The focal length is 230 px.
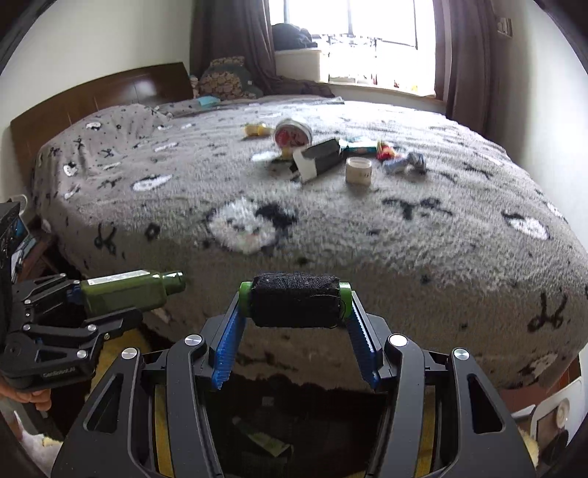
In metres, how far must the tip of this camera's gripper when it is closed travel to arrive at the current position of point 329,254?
0.073

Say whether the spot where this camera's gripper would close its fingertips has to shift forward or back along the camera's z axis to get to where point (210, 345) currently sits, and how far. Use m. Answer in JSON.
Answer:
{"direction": "back", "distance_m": 0.056}

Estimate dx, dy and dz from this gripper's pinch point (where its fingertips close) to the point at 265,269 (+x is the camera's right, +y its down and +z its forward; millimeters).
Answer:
(-25, -12, 69)

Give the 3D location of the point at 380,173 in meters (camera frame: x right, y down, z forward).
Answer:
(0.124, -0.097, 0.294)

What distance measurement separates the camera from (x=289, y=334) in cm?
20.4

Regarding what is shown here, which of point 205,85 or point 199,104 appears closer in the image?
point 199,104

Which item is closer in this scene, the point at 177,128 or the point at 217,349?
the point at 217,349

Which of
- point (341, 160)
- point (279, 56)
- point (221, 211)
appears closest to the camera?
point (221, 211)

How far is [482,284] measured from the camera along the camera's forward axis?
14.4cm

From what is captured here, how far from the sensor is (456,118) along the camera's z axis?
1.171 metres

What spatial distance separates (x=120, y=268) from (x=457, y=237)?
0.432 metres

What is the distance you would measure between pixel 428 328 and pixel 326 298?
0.410 feet

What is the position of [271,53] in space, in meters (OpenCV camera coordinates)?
(-0.171, -1.492, 1.325)

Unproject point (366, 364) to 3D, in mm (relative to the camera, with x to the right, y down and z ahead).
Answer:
(27, 45, 72)

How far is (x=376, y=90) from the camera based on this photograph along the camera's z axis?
137.4cm

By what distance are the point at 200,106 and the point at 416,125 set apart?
1.308m

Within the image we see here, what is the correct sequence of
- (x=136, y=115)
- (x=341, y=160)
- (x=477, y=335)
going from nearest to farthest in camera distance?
(x=477, y=335), (x=341, y=160), (x=136, y=115)

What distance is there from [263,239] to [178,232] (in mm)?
104

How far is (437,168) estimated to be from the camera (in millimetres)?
320

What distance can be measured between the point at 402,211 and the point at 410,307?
0.103 meters

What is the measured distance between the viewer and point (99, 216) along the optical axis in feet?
0.955

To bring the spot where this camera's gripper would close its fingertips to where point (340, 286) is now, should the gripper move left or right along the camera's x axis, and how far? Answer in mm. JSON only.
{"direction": "right", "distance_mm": 22}

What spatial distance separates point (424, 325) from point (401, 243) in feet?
0.247

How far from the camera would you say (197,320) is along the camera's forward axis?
251mm

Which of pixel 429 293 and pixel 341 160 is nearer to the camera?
pixel 429 293

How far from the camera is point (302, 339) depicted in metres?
0.203

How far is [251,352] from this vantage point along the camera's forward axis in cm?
25.5
